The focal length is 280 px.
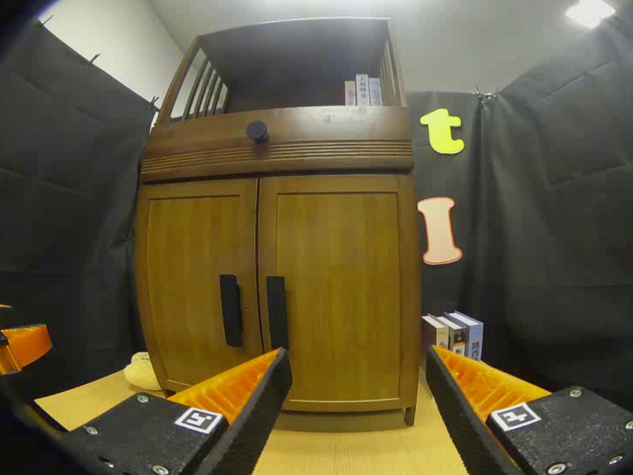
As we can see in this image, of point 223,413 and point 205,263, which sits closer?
point 223,413

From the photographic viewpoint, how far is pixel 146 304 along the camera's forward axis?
510 millimetres

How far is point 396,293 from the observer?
0.457 metres

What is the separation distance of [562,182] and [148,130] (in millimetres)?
1885

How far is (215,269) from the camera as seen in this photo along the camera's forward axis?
494 millimetres

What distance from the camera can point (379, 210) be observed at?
0.466m

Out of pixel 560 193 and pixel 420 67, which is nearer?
pixel 560 193

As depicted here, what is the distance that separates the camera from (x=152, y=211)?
1.687 ft

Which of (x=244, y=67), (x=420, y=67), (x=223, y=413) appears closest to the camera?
(x=223, y=413)

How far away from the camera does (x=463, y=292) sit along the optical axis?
966 mm

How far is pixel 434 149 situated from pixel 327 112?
0.719 meters

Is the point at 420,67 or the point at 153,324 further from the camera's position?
the point at 420,67

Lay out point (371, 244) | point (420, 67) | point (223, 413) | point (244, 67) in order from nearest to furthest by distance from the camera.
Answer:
point (223, 413) < point (371, 244) < point (244, 67) < point (420, 67)

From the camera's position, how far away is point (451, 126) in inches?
38.86

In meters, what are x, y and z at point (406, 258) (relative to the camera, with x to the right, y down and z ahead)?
(0.154, 0.041, 0.455)

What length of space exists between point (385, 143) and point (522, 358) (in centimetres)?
82.2

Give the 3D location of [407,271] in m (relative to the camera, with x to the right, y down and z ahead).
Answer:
(0.155, 0.067, 0.454)

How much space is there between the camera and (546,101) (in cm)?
57.2

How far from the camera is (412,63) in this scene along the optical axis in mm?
1176

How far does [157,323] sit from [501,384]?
61.7 centimetres

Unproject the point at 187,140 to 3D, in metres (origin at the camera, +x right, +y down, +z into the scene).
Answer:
(-0.283, -0.226, 0.513)

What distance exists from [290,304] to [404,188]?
308 millimetres

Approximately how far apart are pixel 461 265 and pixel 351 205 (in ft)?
2.440
